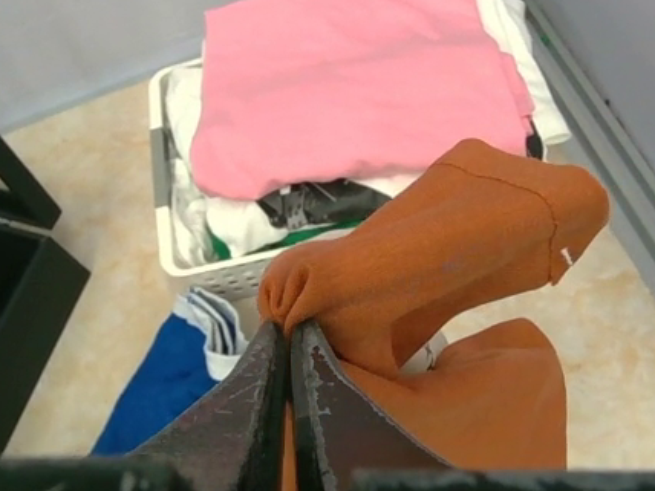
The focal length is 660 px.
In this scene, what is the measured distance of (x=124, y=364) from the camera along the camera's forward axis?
1.833 ft

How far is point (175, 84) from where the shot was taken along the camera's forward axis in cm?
57.0

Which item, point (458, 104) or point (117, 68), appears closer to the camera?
point (458, 104)

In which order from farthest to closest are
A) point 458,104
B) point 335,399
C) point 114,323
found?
point 114,323
point 458,104
point 335,399

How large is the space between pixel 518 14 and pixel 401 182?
0.630ft

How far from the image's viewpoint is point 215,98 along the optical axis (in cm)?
49.1

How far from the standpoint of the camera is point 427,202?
0.165 metres

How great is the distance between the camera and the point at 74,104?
0.707 metres

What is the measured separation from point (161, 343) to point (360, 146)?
9.10 inches

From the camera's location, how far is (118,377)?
1.820ft

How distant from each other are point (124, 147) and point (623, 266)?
0.476 m

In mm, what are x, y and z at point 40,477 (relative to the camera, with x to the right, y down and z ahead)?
(-14, 12, 33)

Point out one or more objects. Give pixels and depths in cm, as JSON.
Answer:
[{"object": "rust-orange briefs", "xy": [455, 237], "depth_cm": 15.3}]

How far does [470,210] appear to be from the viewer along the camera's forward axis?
0.515 feet

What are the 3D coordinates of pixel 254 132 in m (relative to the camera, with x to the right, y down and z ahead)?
(-0.050, -0.077, 0.452)

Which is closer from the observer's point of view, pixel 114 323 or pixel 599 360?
pixel 599 360

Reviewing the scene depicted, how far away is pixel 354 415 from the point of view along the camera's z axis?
0.090 m

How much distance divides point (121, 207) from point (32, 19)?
0.203 metres
